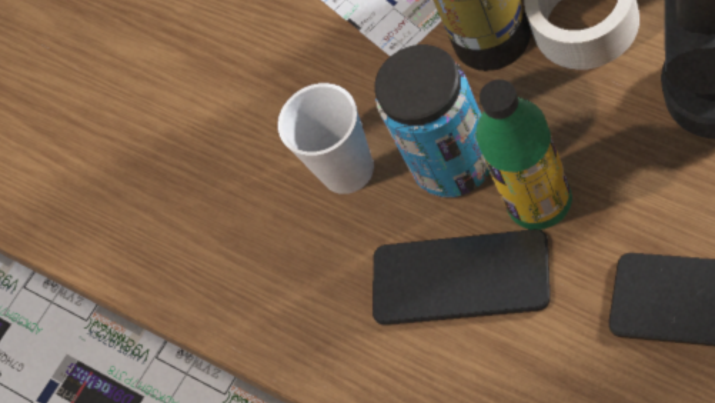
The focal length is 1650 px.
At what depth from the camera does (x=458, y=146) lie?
4.729 ft

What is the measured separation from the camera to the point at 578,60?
5.015 feet

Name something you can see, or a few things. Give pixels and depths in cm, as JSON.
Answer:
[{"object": "cup", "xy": [320, 130], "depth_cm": 154.2}, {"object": "phone", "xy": [461, 277], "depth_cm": 147.1}, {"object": "jar", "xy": [431, 119], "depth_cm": 139.6}]

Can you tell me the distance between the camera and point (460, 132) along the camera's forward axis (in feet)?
4.68

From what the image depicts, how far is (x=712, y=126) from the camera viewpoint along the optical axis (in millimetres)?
1448

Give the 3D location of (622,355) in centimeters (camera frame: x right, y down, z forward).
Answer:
(22.6, 13.1, 140.6)

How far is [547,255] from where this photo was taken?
1.46 m

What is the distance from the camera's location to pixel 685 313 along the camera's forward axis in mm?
1398

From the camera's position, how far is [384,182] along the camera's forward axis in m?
1.55

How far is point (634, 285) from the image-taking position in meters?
1.42
